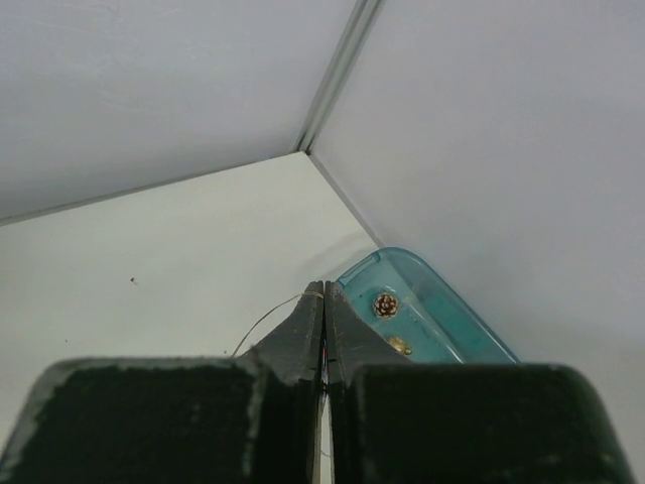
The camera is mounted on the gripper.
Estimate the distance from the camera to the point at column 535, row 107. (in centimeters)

52.7

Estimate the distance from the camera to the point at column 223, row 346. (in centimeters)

57.1

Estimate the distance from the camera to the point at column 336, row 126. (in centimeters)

81.6

